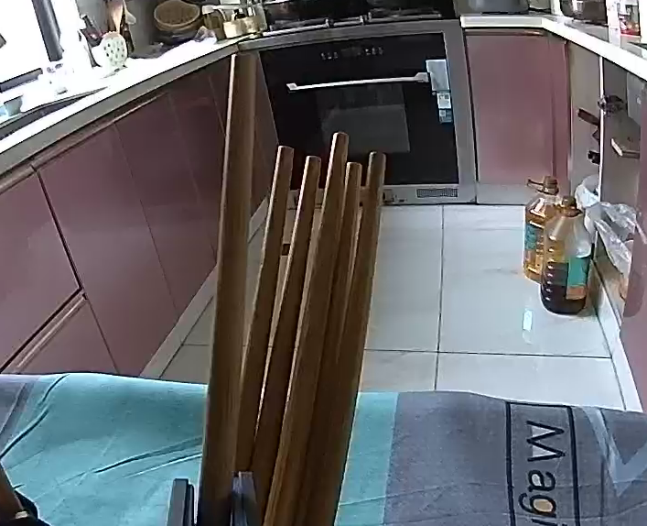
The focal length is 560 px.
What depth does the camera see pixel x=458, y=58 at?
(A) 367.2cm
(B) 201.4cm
(B)
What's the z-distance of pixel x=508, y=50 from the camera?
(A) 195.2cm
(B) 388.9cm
(A)
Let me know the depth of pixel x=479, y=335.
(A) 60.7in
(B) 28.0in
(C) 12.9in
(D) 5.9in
(A)
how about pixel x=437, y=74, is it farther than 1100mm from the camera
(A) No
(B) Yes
(B)
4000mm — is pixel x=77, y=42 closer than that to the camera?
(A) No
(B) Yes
(B)
